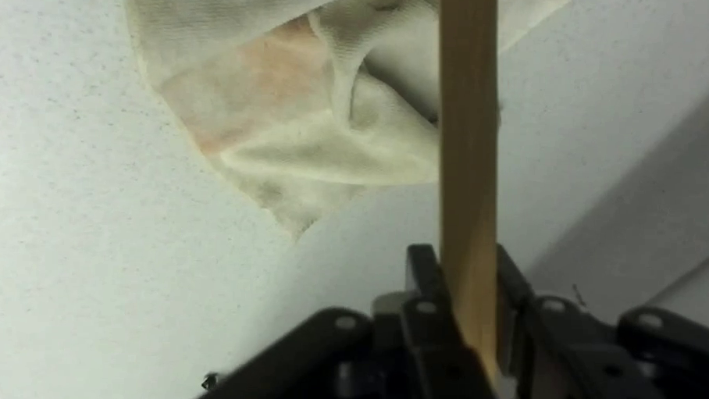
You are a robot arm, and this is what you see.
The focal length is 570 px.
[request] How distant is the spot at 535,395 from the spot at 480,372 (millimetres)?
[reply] 32 millimetres.
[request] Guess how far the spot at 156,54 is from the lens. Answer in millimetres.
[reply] 305 millimetres.
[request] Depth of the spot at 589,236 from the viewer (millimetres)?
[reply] 658 millimetres.
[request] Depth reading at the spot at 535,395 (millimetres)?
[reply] 122 millimetres.
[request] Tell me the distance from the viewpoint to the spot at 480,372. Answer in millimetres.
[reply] 97 millimetres.
